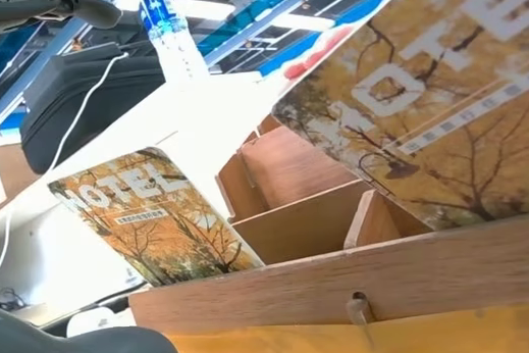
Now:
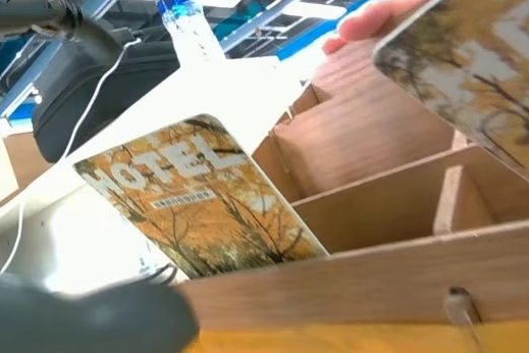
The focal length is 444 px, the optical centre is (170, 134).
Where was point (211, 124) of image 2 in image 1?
[158, 155]
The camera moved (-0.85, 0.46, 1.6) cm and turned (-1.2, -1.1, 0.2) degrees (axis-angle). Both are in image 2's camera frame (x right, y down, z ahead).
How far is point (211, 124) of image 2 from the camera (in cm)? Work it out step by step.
Match in image 1: (158, 155)
Lens distortion: small
Corrected for the turn = (158, 155) rotated by (1.2, 1.1, -0.2) degrees = (167, 146)
Parallax in x = 167 − 211 = -44 px
Pixels from centre = 167 − 170 = -3 px
Depth = (focal length × move right − pixels from centre × move ahead) / parallax = (444 × (-0.85) − (-3) × 1.6) / (-44) = (-377.4 − (-4.8)) / (-44) = -372.6 / (-44) = 8.5 cm
